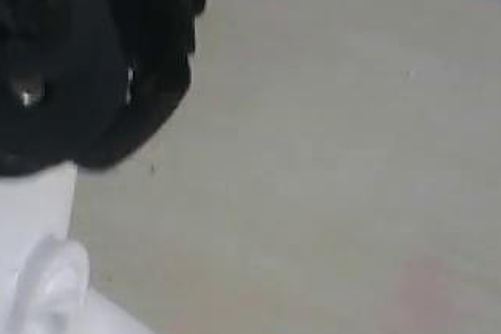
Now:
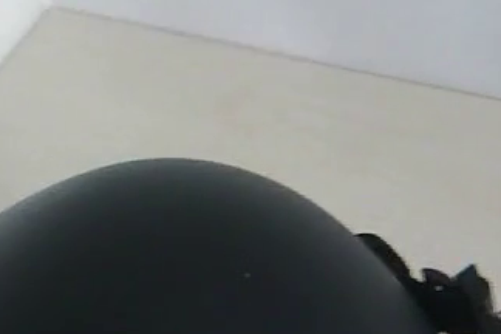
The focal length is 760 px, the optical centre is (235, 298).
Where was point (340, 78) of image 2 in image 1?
out of view
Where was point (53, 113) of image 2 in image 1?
out of view
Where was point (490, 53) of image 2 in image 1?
out of view
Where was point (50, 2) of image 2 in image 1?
out of view
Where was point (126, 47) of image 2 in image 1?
out of view
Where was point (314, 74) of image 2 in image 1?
out of view
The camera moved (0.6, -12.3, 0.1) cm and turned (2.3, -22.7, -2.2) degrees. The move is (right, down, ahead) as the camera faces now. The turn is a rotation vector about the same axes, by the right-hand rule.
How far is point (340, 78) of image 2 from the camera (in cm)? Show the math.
In image 1: out of view, so can't triangulate
Depth ~ 74.0 cm
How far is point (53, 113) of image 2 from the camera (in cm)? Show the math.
In image 1: out of view, so can't triangulate
Depth ~ 90.3 cm
